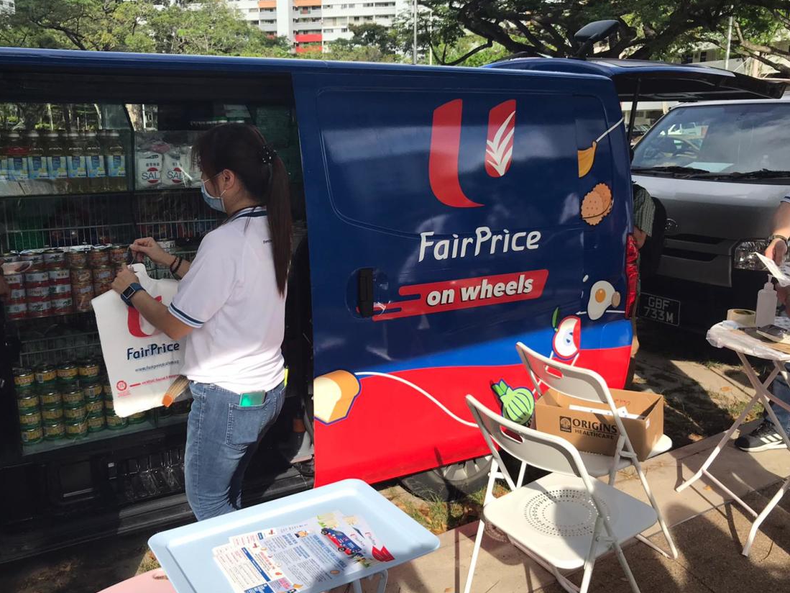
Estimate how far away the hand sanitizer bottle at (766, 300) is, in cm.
304.9
